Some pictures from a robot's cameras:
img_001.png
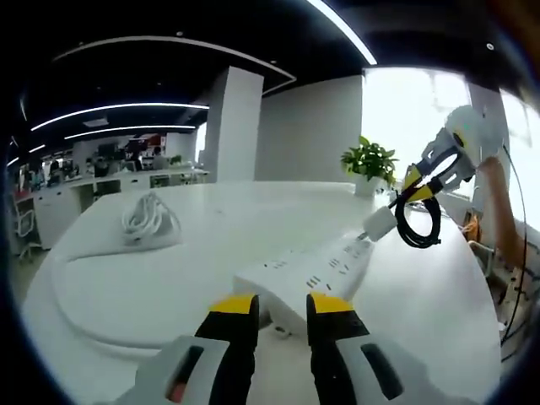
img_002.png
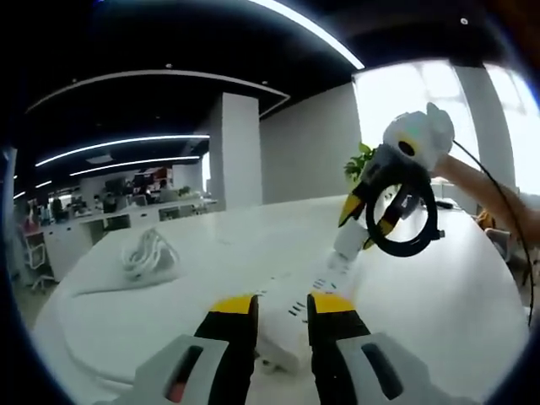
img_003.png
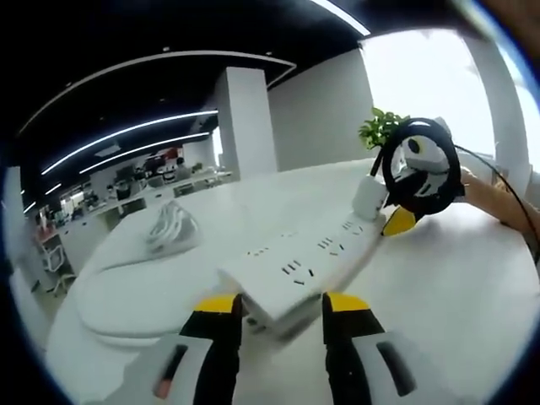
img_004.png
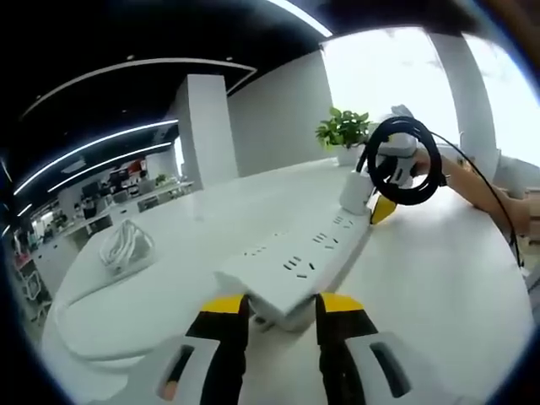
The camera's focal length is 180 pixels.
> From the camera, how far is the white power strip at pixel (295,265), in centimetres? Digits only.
13
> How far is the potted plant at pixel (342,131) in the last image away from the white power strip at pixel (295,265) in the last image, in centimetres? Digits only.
94
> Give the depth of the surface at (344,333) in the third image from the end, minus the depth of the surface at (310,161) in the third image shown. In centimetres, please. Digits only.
-290
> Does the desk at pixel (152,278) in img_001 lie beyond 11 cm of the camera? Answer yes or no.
yes
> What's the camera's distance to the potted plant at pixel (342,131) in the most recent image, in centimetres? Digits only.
86
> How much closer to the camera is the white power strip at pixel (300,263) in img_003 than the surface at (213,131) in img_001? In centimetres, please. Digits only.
232
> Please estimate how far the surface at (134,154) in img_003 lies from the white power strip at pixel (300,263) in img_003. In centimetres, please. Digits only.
561
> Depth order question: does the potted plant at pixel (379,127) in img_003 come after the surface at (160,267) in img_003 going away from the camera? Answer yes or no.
yes
